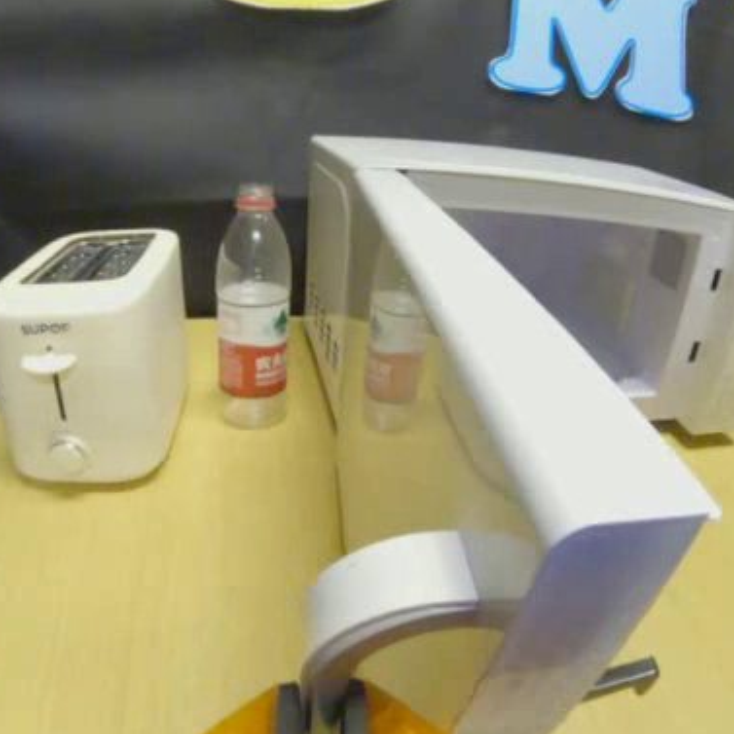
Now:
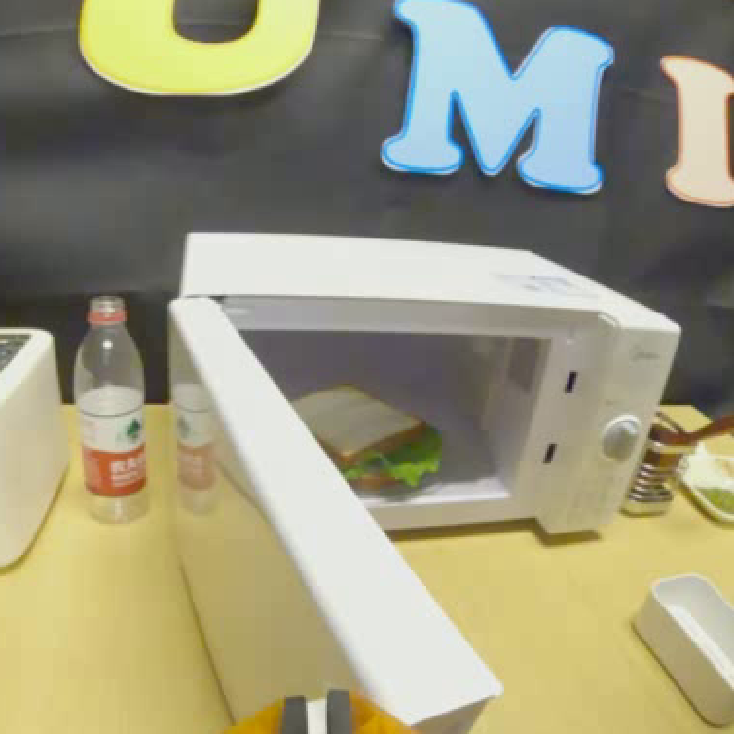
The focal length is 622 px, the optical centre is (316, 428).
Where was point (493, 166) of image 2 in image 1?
[593, 90]
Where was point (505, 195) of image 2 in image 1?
[605, 118]
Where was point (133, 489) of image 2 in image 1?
[274, 390]
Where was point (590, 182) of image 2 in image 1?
[683, 109]
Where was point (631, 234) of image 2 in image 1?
[721, 162]
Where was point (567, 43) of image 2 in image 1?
out of view
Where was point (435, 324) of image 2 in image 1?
[602, 211]
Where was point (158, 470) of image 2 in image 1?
[297, 373]
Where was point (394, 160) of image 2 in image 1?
[501, 78]
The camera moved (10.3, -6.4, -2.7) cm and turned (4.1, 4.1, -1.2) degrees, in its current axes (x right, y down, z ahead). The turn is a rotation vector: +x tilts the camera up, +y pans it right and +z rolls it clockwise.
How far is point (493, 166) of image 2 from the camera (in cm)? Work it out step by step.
In image 1: (593, 90)
Lens distortion: too large to triangulate
Depth by eye ~ 80.3 cm
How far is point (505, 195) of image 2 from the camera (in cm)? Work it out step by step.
In image 1: (605, 118)
Lens distortion: too large to triangulate
Depth by eye ~ 82.5 cm
